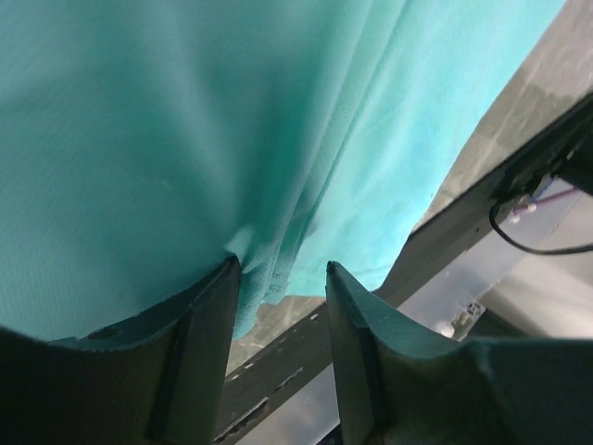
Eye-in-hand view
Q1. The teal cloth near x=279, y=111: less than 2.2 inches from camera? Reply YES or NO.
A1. NO.

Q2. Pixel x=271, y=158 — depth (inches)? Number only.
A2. 5.0

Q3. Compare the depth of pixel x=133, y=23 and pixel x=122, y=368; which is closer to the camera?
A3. pixel x=122, y=368

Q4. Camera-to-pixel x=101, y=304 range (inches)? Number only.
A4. 4.9

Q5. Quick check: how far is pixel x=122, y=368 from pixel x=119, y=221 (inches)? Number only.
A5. 2.5

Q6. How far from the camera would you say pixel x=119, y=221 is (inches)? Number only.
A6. 4.3

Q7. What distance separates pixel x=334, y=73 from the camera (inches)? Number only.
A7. 4.6

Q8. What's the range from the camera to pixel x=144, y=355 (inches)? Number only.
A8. 2.4

